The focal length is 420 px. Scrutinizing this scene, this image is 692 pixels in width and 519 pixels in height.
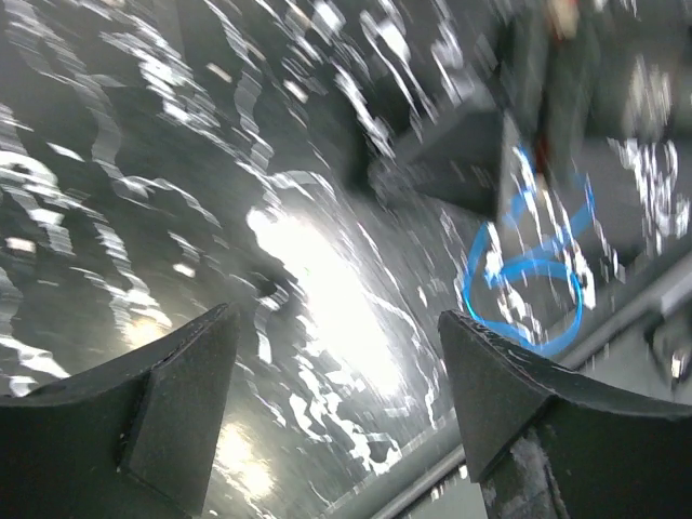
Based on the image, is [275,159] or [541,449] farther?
[275,159]

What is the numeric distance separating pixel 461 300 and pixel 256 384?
6.28 inches

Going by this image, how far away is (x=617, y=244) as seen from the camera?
352 mm

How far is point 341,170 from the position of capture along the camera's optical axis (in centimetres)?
28.8

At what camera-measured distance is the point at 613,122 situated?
0.594ft

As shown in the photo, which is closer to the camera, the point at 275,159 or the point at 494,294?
the point at 275,159

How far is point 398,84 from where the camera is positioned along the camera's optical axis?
0.295 metres

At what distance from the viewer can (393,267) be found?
0.990 ft

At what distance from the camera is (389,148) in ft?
0.972

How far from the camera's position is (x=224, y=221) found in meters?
0.271

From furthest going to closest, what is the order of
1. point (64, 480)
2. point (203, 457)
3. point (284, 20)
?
point (284, 20)
point (203, 457)
point (64, 480)

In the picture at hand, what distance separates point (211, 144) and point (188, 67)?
4.9 centimetres

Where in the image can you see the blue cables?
[529,283]

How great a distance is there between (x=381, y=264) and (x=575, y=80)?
16.5cm

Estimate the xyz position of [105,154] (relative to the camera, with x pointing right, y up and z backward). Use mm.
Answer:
(-146, 66, -251)

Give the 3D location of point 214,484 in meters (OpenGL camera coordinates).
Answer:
(-0.088, -0.147, -0.278)

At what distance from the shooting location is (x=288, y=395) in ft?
0.942

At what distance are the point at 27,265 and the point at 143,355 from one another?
0.675 feet
